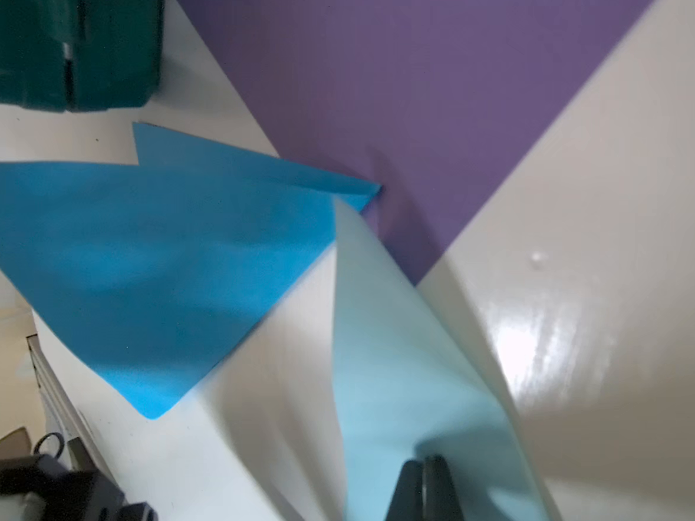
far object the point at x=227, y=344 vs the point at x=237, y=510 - the point at x=237, y=510
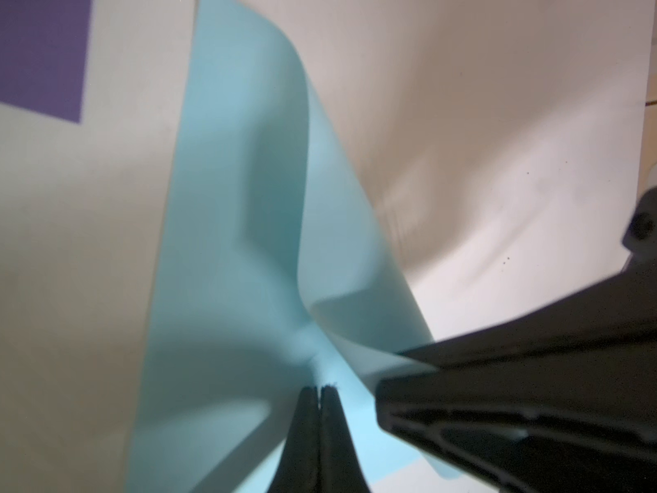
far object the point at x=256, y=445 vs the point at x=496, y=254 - the point at x=496, y=254
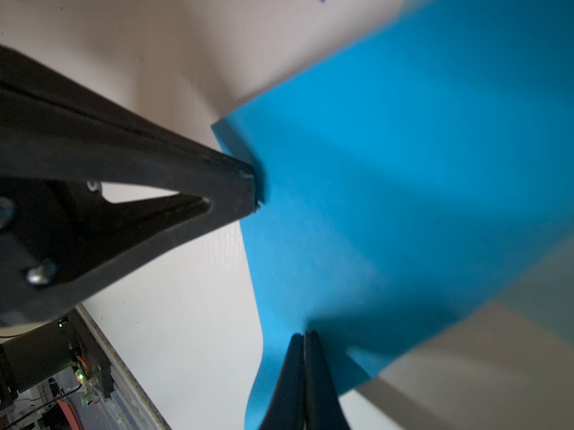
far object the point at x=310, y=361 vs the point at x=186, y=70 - the point at x=186, y=70
